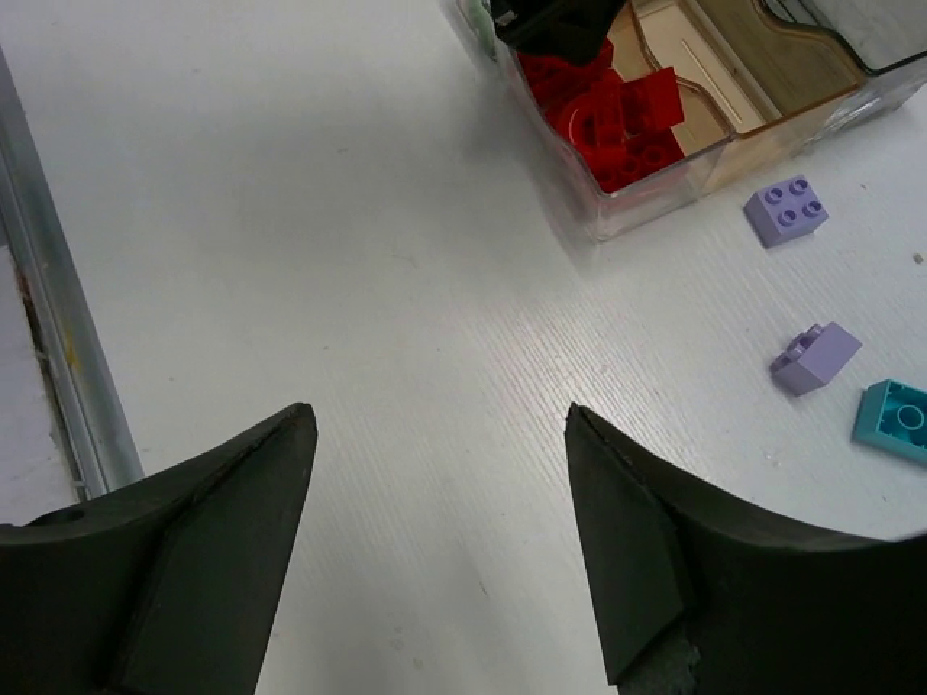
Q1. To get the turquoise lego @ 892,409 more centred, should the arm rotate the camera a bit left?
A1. no

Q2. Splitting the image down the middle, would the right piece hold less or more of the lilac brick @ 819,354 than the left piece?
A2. more

